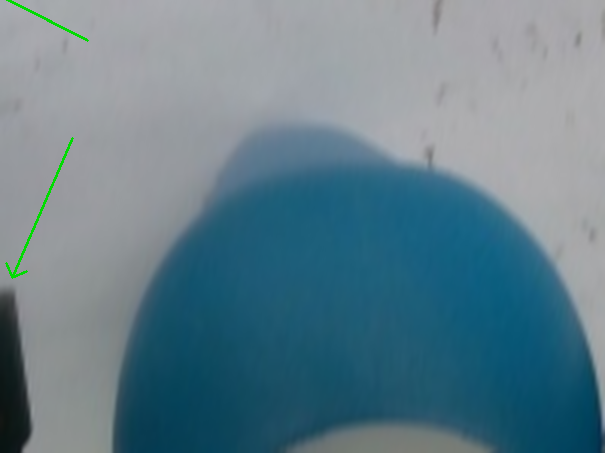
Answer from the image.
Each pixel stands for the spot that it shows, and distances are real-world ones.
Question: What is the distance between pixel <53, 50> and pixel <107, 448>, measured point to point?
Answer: 14.0 centimeters

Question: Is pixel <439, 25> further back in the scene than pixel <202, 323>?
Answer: Yes

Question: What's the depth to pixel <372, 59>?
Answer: 21.8 centimeters

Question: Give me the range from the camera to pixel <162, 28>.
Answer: 21.2 centimeters

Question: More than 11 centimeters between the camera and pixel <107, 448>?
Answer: Yes

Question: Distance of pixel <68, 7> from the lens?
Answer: 20.9 centimeters

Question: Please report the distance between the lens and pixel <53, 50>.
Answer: 21.0 centimeters

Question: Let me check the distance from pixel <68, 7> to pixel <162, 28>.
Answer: 3.0 centimeters

